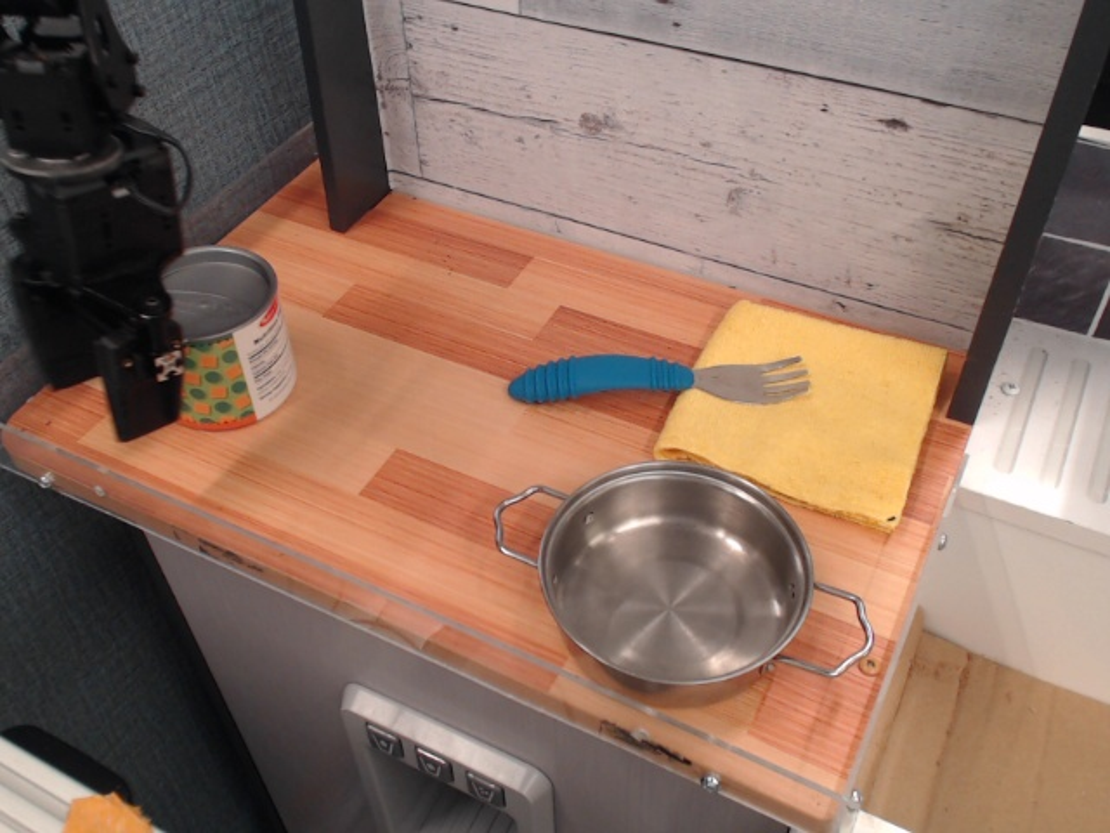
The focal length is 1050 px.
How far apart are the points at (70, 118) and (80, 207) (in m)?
0.032
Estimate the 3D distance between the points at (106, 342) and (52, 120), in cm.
8.0
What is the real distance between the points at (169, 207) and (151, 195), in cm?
0.9
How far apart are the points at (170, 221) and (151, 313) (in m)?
0.051
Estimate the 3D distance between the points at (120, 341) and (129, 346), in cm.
0.4
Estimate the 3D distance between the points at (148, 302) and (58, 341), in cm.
8.2
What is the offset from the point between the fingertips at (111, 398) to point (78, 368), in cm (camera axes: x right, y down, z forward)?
-1.9, -1.3, 1.2
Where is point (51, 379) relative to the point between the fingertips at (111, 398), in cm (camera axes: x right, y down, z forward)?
-2.7, -0.8, 0.3
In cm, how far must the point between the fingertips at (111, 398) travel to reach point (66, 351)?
2.9
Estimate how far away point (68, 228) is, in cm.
38.0
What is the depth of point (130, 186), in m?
0.392
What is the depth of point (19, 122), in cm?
36.2
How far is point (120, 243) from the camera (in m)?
0.399
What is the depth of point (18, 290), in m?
0.422
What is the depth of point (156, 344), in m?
0.390
